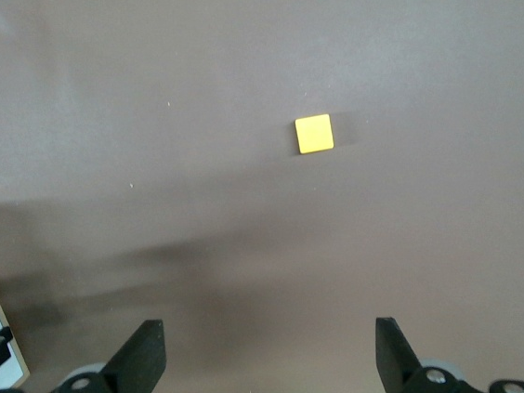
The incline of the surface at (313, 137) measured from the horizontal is 2 deg.
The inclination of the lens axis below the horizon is 75 deg.
